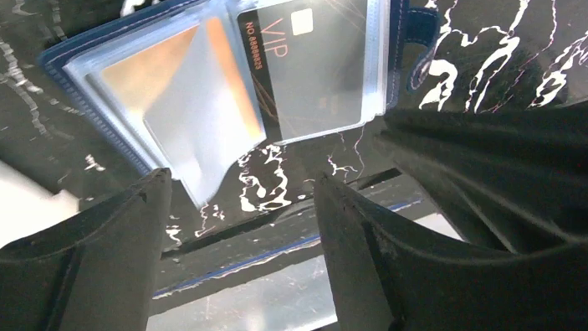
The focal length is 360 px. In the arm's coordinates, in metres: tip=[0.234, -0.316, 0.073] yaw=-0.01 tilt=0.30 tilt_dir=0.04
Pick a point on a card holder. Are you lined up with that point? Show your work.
Card holder: pixel (253, 62)
Spot straight below the gripper: (212, 97)
Gap right in the picture ≈ 0.020 m
Gap up in the picture ≈ 0.020 m
Picture right, in the arm's axes = (cos(yaw), sin(yaw)) = (cos(-0.01), sin(-0.01)) = (1.000, -0.010)
Picture up, in the arm's axes = (-sin(yaw), cos(yaw)) = (0.010, 1.000)
Move = gap right × picture right + gap up × picture up = 0.020 × (1.000, -0.010) + 0.020 × (0.010, 1.000) = (0.020, 0.020) m
Target = tip + move = (0.234, -0.316) + (0.020, 0.020) = (0.254, -0.296) m
Length of the move = √(0.020² + 0.020²) = 0.028 m
Lined up (within 0.02 m)? 0.028 ≥ 0.02, so no
